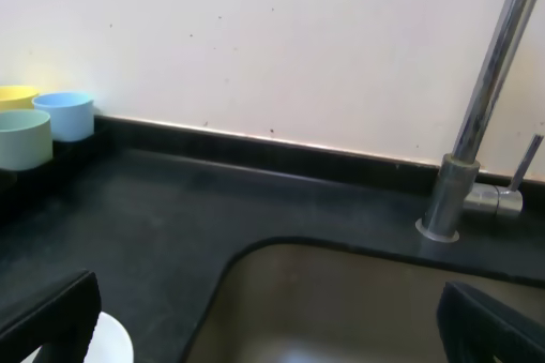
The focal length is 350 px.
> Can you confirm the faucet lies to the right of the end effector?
Yes
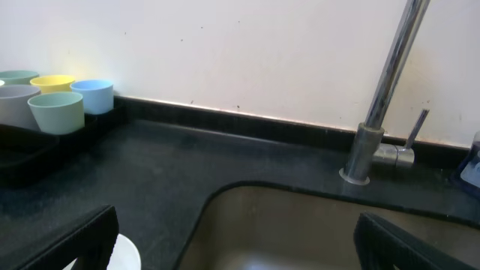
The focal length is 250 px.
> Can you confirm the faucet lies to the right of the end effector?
Yes
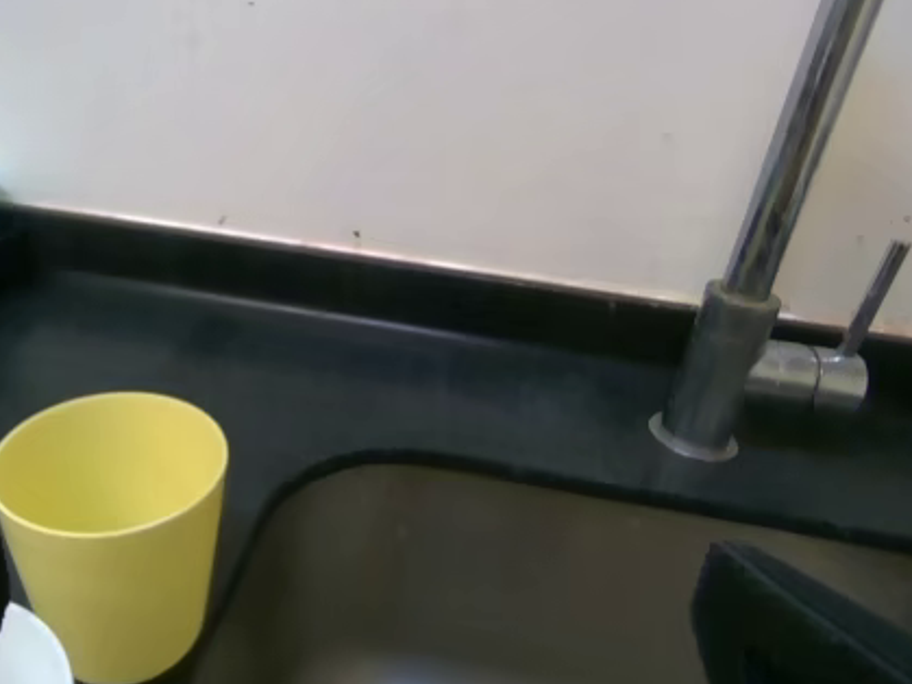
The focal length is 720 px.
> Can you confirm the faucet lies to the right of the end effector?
Yes
